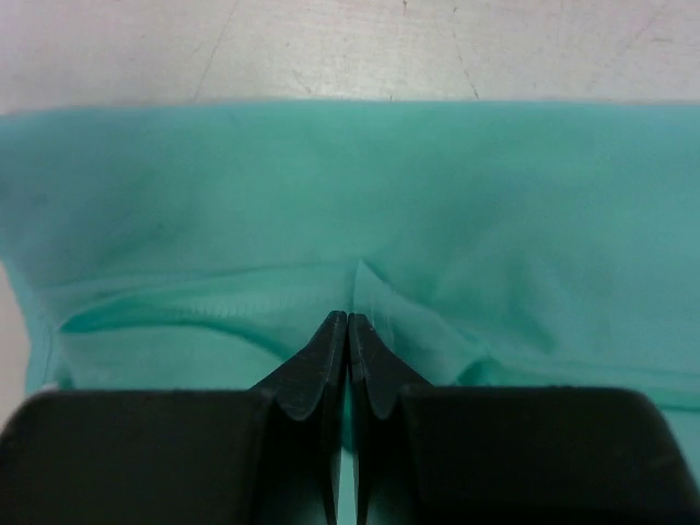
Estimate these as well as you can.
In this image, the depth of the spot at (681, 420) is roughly 6 inches.
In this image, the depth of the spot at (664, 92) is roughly 6 inches.
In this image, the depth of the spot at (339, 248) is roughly 7 inches.
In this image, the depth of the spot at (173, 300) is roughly 7 inches.
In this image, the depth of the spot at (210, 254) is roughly 7 inches.
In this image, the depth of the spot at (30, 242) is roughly 7 inches.
